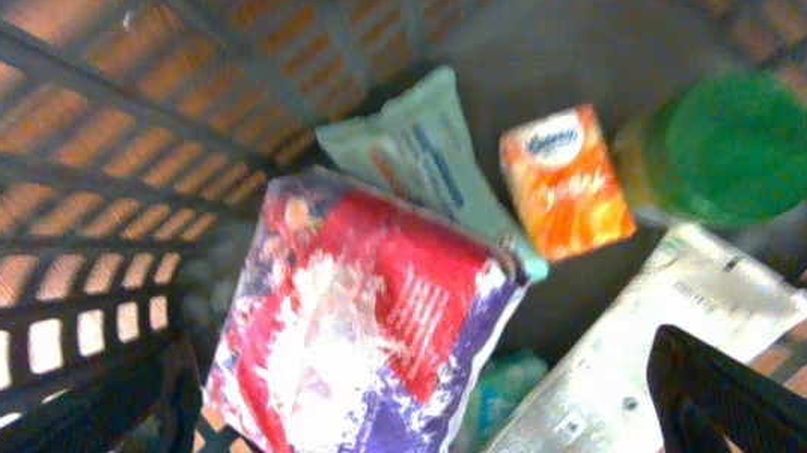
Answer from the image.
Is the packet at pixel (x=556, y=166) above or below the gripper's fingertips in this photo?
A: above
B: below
A
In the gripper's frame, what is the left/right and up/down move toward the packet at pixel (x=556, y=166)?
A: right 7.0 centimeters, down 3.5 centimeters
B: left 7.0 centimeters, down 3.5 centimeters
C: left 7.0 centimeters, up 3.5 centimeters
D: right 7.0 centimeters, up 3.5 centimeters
A
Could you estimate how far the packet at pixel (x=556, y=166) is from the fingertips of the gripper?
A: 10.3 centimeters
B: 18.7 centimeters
B
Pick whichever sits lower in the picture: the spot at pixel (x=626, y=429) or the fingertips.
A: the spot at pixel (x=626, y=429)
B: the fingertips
A
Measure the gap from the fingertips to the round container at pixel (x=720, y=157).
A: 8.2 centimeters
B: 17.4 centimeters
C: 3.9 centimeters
B
